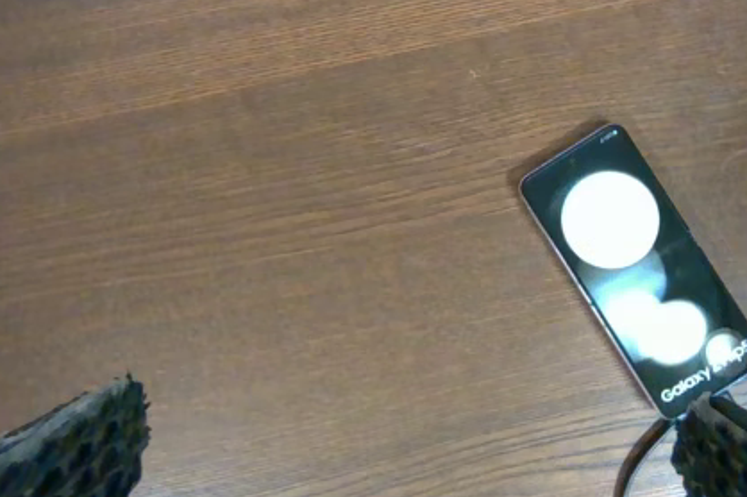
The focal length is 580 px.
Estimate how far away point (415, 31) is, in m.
0.349
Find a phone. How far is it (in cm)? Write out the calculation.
Position in the image: (599, 206)
Edges: (590, 303), (693, 238)
Apparent span = √((693 − 590)² + (303 − 238)²) = 122 px
Actual span ≈ 7.1 cm
Depth = focal length × actual span ÷ apparent span = 580 × 7.1 ÷ 122 = 33.8 cm
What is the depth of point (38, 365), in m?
0.350
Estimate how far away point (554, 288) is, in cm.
34.5
